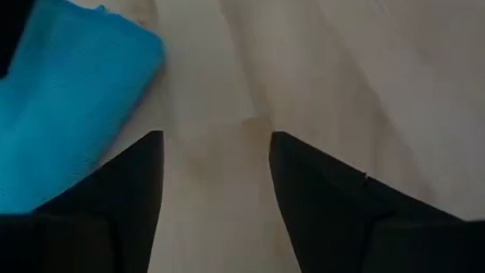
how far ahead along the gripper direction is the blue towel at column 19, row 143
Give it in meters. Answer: 0.07m.
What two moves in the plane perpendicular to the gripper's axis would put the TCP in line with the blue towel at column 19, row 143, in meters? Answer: Left 0.10m and down 0.03m.
